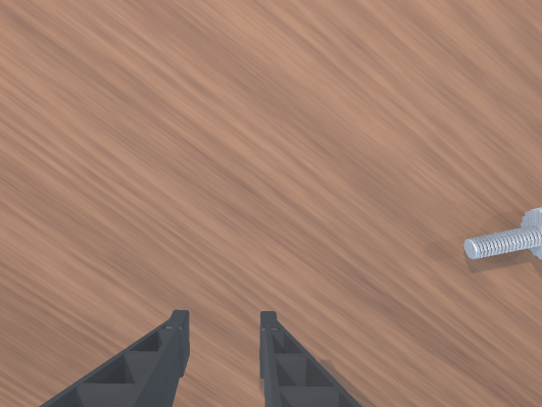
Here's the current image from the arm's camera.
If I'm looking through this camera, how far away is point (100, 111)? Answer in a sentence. Point (100, 111) appears at a camera distance of 20.3 centimeters.
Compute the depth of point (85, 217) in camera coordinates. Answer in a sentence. Point (85, 217) sits 21.2 centimeters from the camera.
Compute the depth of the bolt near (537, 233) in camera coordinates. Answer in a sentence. The bolt near (537, 233) lies at roughly 20.5 centimeters from the camera.
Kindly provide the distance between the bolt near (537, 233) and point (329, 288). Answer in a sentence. Point (329, 288) lies at a distance from the bolt near (537, 233) of about 11.5 centimeters.
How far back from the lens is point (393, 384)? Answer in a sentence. The depth of point (393, 384) is 23.6 centimeters.
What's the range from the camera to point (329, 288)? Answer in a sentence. Relative to the camera, point (329, 288) sits at a depth of 22.5 centimeters.
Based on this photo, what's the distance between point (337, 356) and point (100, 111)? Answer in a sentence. The distance of point (337, 356) from point (100, 111) is about 20.3 centimeters.
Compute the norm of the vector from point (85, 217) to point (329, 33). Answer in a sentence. Measured point to point, point (85, 217) and point (329, 33) are 17.2 centimeters apart.
